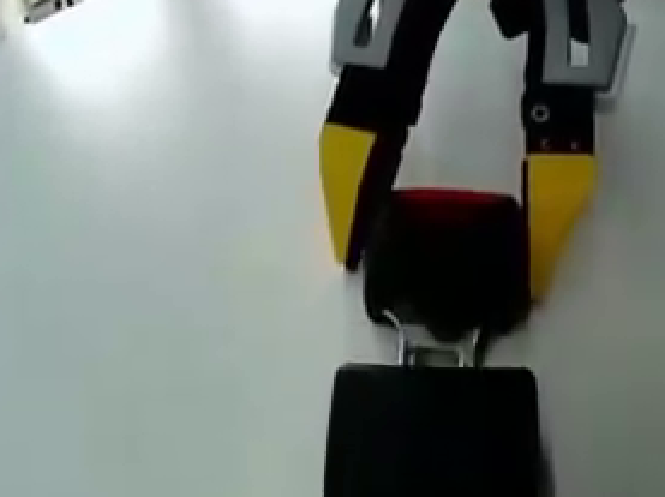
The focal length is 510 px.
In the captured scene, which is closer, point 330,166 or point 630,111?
point 330,166

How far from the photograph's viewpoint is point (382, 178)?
0.574ft

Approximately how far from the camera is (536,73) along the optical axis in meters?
0.145

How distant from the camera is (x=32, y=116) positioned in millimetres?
362

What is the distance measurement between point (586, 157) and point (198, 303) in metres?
0.143

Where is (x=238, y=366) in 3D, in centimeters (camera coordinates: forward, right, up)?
(16.4, -3.2, -3.8)

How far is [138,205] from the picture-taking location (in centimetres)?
23.6

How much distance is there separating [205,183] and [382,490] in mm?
175

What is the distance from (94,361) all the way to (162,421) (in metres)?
0.044

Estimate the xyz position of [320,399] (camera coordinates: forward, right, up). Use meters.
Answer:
(0.150, -0.004, -0.046)

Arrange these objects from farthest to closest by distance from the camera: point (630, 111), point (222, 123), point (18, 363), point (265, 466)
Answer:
point (222, 123)
point (630, 111)
point (18, 363)
point (265, 466)

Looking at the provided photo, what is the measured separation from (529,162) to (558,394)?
71 mm

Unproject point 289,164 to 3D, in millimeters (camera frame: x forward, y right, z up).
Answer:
(232, -20, 39)

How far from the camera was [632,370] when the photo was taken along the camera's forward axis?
0.445 ft

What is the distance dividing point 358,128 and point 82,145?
214 millimetres

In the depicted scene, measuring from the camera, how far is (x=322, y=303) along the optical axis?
17.5 cm

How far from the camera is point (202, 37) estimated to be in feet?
1.226

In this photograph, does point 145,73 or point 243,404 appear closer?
point 243,404

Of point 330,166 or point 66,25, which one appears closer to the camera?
point 330,166

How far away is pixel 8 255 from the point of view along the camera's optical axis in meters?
0.239

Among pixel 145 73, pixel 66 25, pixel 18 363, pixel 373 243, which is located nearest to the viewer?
pixel 373 243

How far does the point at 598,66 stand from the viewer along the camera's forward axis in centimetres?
13.6

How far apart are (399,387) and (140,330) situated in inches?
4.52
